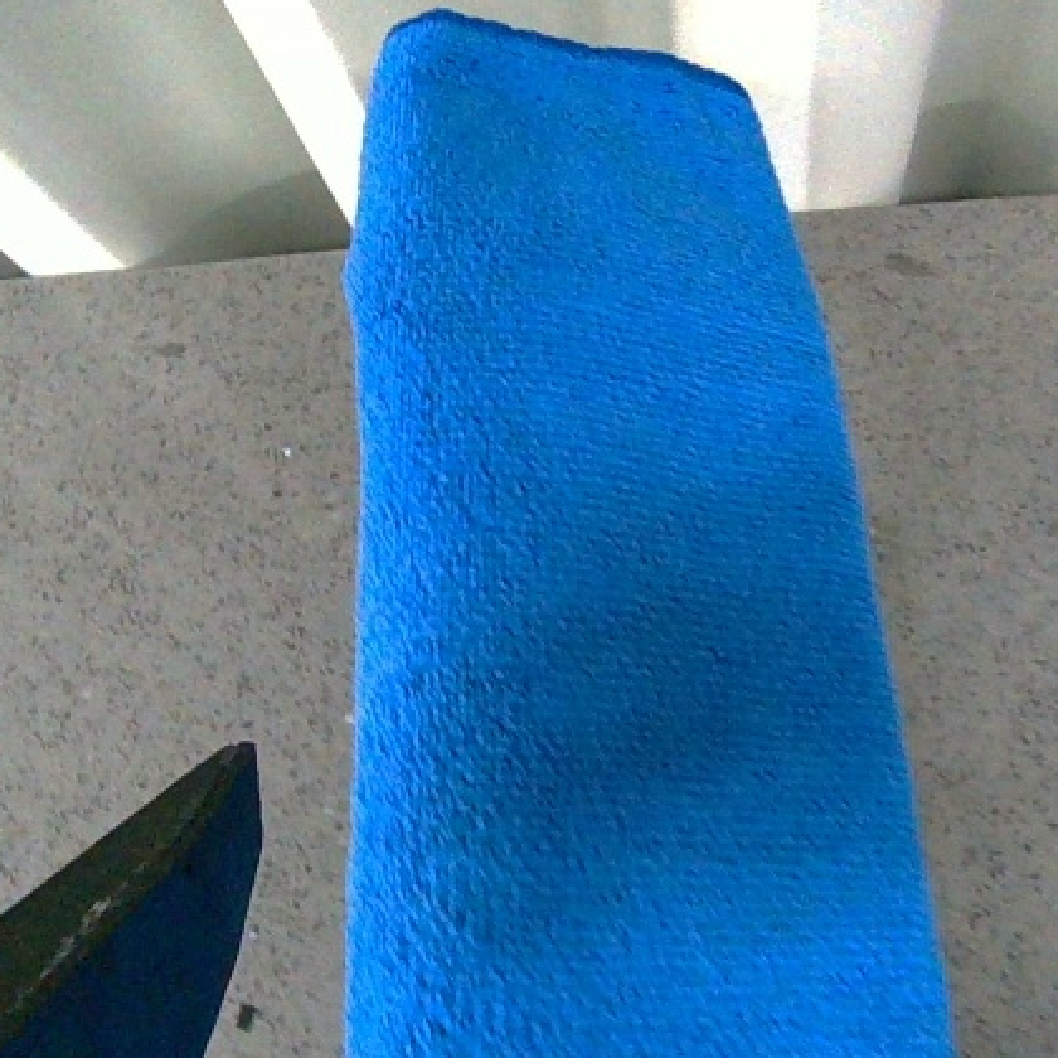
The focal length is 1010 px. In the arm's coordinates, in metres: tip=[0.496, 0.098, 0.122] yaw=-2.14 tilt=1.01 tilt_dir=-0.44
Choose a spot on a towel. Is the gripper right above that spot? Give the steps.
Towel: at (618, 590)
Going straight down, the gripper lands at: (690, 888)
Error right in the image ≈ -0.009 m
Error up in the image ≈ 0.048 m
Image right, in the arm's axes = (cos(yaw), sin(yaw)) = (cos(-2.14), sin(-2.14)) = (-0.539, -0.842)
Image up, in the arm's axes = (-sin(yaw), cos(yaw)) = (0.842, -0.539)
Move = error right × image right + error up × image up = -0.009 × (-0.539, -0.842) + 0.048 × (0.842, -0.539) = (0.045, -0.018) m
New position = tip + move = (0.496, 0.098) + (0.045, -0.018) = (0.541, 0.080) m
Distance to move = √(0.045² + (-0.018)²) = 0.048 m
Lined up (within 0.02 m)? 0.048 ≥ 0.02, so no
